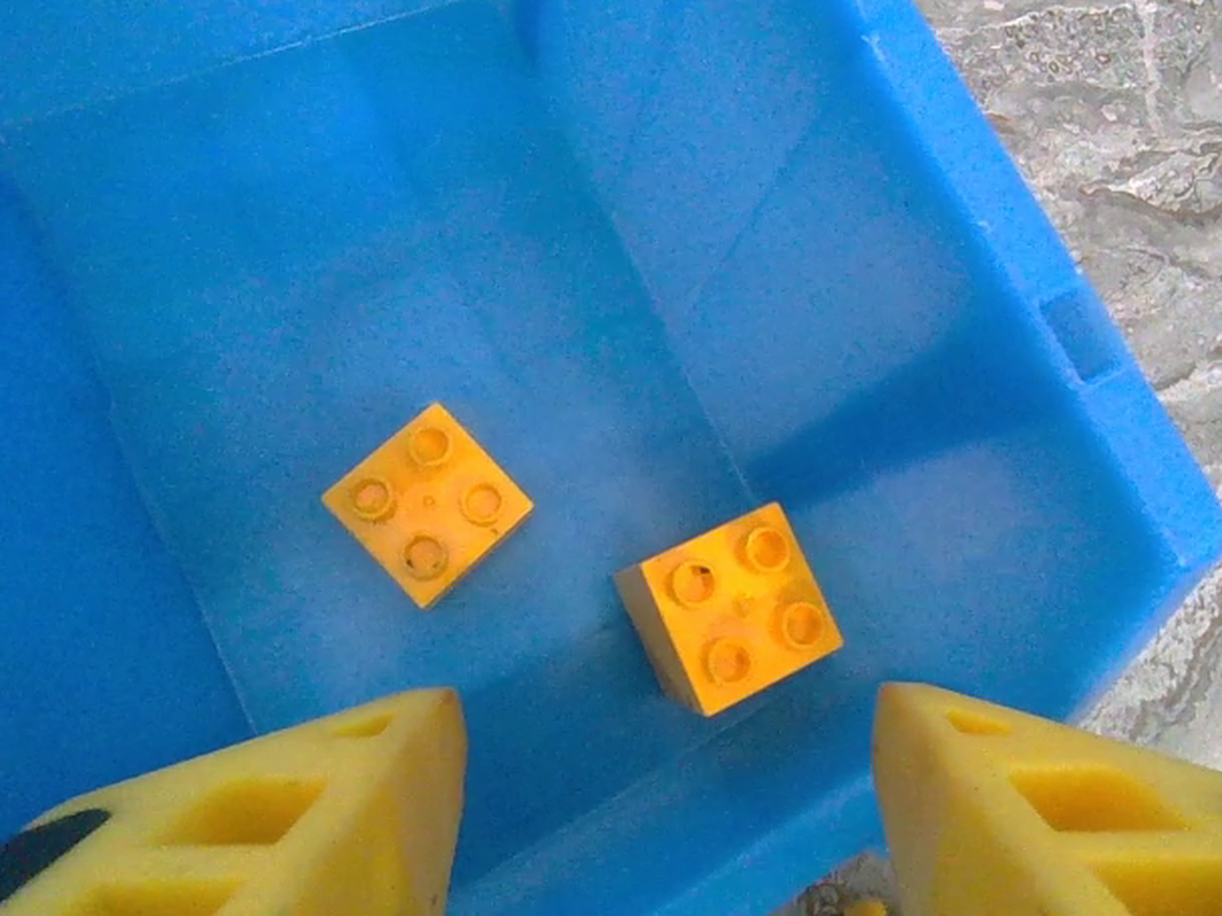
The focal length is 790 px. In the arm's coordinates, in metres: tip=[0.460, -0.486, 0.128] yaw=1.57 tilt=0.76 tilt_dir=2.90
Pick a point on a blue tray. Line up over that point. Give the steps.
Blue tray: at (947, 355)
Going straight down, the gripper lands at: (576, 701)
Offset right in the picture: about 0.042 m
Offset up in the picture: about 0.050 m
Picture right, in the arm's axes = (cos(yaw), sin(yaw)) = (cos(1.57), sin(1.57)) = (0.001, 1.000)
Picture up, in the arm's axes = (-sin(yaw), cos(yaw)) = (-1.000, 0.001)
Move = offset right * picture right + offset up * picture up = 0.042 * (0.001, 1.000) + 0.050 * (-1.000, 0.001) = (-0.050, 0.042) m
New position = tip + move = (0.460, -0.486) + (-0.050, 0.042) = (0.410, -0.444) m
Distance to move = sqrt((-0.050)^2 + 0.042^2) = 0.065 m
Lined up before the move (within 0.02 m)? 0.065 >= 0.02, so no
